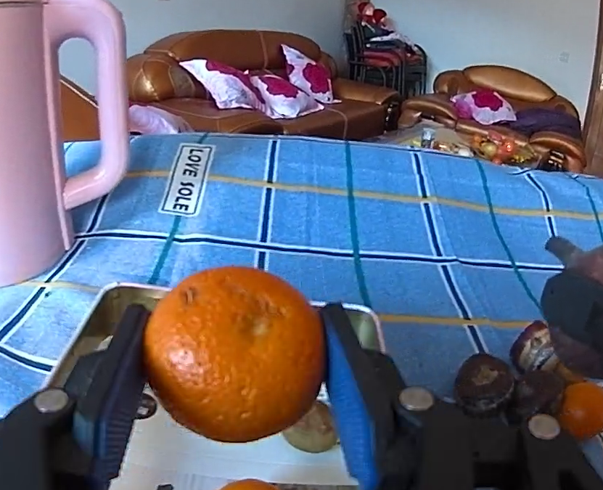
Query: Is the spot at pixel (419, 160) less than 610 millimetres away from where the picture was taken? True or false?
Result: True.
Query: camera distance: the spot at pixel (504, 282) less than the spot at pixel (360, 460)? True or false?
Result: False.
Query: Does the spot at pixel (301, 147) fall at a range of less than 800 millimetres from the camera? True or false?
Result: True.
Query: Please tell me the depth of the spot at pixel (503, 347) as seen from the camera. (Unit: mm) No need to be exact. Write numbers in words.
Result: Two hundred ninety millimetres.
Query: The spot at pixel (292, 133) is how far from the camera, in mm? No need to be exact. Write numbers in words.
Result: Two thousand three hundred twenty-nine millimetres.
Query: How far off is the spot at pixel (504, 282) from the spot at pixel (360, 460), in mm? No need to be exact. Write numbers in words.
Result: Three hundred thirty millimetres.
